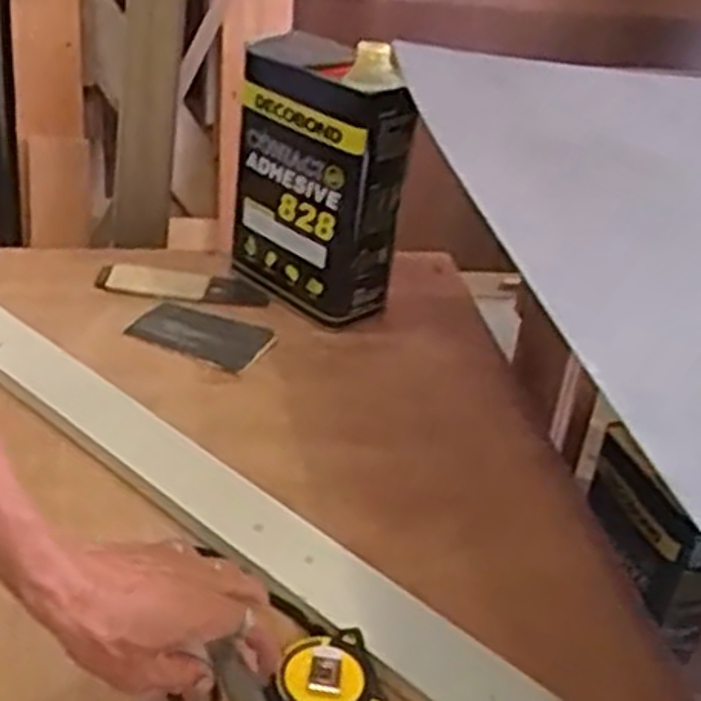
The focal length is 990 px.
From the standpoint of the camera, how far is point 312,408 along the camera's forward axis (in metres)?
0.905

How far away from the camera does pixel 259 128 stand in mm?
1023

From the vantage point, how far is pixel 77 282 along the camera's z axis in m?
1.053

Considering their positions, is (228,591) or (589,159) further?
(589,159)

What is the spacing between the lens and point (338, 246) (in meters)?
0.994

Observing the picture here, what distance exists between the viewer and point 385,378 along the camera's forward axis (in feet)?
3.185

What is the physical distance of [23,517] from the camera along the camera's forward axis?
0.444 meters

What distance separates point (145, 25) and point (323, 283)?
802mm

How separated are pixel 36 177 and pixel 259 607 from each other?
1.196 metres

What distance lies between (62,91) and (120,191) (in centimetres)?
19.1

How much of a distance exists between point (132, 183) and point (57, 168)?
13.4 cm

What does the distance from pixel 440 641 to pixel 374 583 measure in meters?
0.066

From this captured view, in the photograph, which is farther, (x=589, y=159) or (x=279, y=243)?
(x=279, y=243)

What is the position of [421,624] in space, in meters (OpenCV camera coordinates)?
(0.048, 0.183, 0.663)

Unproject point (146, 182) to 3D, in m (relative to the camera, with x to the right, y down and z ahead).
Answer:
(-0.351, -0.290, 1.694)

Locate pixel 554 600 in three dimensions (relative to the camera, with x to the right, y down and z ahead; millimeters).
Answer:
(146, 179, 714)

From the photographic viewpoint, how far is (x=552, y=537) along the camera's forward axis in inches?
30.35

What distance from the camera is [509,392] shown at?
0.976m

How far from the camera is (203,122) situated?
5.617 ft

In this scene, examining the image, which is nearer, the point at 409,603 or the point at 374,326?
the point at 409,603

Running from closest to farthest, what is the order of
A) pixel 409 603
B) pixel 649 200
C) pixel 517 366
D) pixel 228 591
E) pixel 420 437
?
pixel 228 591
pixel 409 603
pixel 649 200
pixel 420 437
pixel 517 366

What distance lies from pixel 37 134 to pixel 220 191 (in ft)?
1.069

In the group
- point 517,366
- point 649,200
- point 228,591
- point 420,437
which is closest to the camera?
point 228,591
